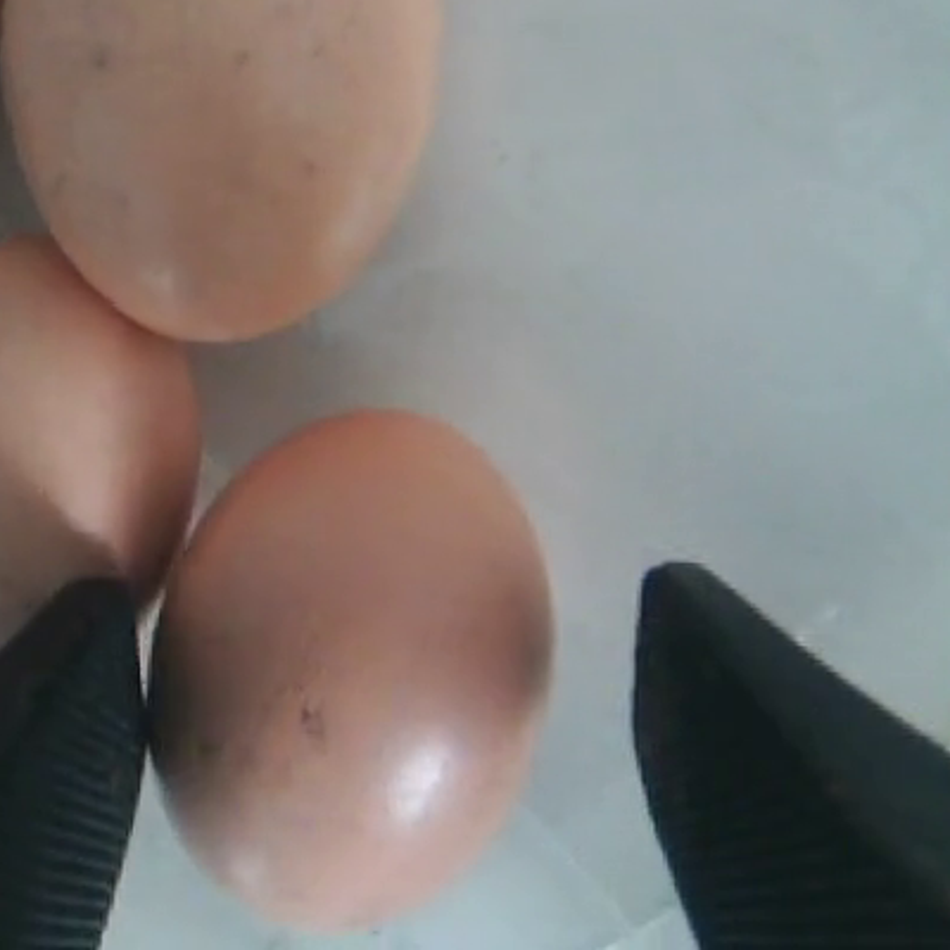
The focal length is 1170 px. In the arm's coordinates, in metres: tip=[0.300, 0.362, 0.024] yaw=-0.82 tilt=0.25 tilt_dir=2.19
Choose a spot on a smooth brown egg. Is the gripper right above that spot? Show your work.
Smooth brown egg: at (10, 445)
Going straight down, the gripper lands at: (384, 662)
Offset right in the picture ≈ -0.036 m
Offset up in the picture ≈ 0.023 m
Picture right, in the arm's axes = (cos(yaw), sin(yaw)) = (cos(-0.82), sin(-0.82)) = (0.682, -0.731)
Picture up, in the arm's axes = (-sin(yaw), cos(yaw)) = (0.731, 0.682)
Move = offset right × picture right + offset up × picture up = -0.036 × (0.682, -0.731) + 0.023 × (0.731, 0.682) = (-0.008, 0.042) m
Goal = tip + move = (0.300, 0.362) + (-0.008, 0.042) = (0.292, 0.404) m
Distance to move = √((-0.008)² + 0.042²) = 0.043 m
Lined up (within 0.02 m)? 0.043 ≥ 0.02, so no
